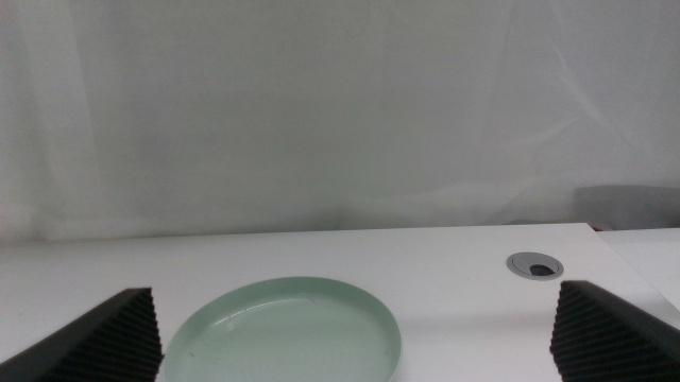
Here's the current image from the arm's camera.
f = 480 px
For alignment with the pale green round plastic bowl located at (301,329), is a rightward move of the end effector required?

No.

To have my jaws aim straight at the pale green round plastic bowl, which way in my camera view: up or down?

Down.

how much further forward from the gripper tips to the pale green round plastic bowl

0.256m.

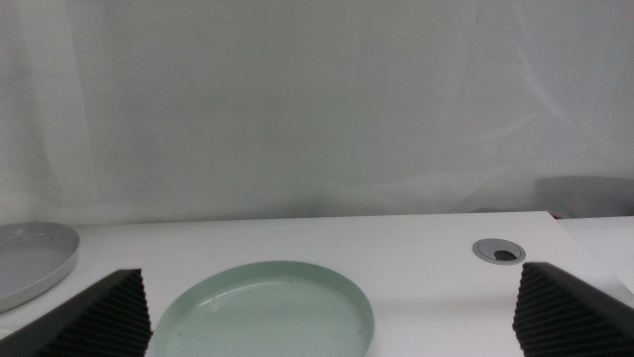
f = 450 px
For alignment with the pale green round plastic bowl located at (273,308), is a rightward move of the end effector required?

No.

To have my jaws aim straight at the pale green round plastic bowl, which way in my camera view: up or down?

Down.

how much further forward from the gripper tips to the pale green round plastic bowl

0.256m.

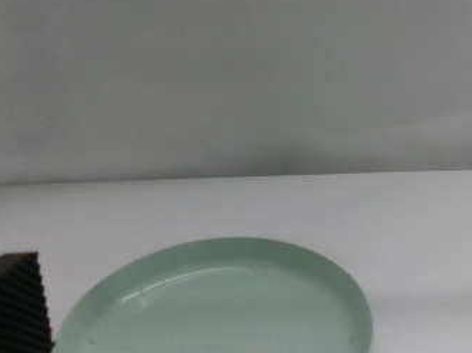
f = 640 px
For alignment with the pale green round plastic bowl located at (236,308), is a rightward move of the end effector required?

No.

To have my jaws aim straight at the pale green round plastic bowl, which way in my camera view: up or down?

Down.

how much further forward from the gripper tips to the pale green round plastic bowl

0.256m.

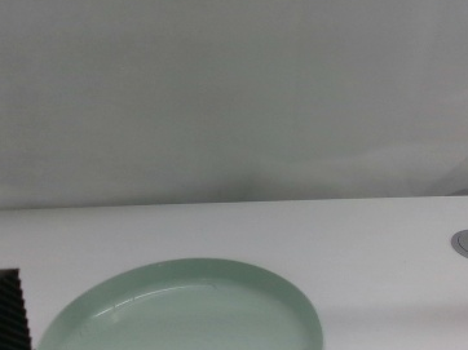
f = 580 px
For alignment with the pale green round plastic bowl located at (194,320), is a rightward move of the end effector required?

No.

To have my jaws aim straight at the pale green round plastic bowl, which way in my camera view: up or down?

Down.

how much further forward from the gripper tips to the pale green round plastic bowl

0.256m.

